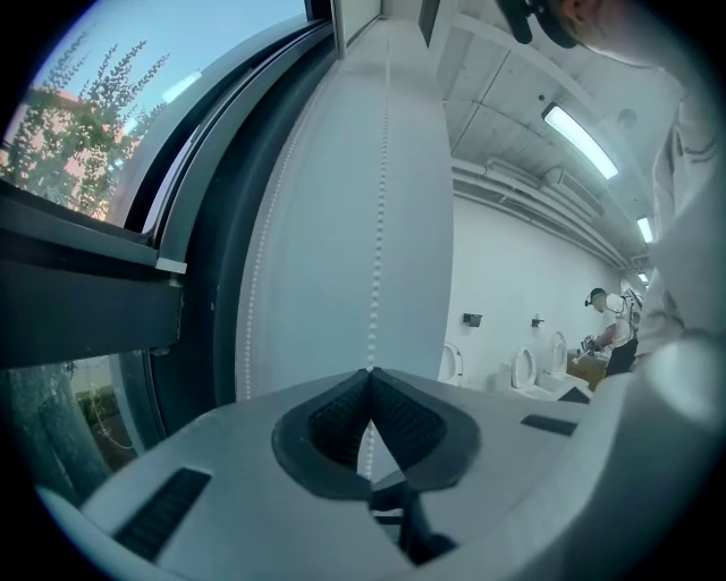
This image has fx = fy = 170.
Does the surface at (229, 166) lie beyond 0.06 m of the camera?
yes

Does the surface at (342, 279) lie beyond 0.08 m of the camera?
yes

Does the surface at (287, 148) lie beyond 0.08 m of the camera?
yes

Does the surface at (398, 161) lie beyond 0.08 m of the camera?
yes

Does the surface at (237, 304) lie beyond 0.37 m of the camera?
no

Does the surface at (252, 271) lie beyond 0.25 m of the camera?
no

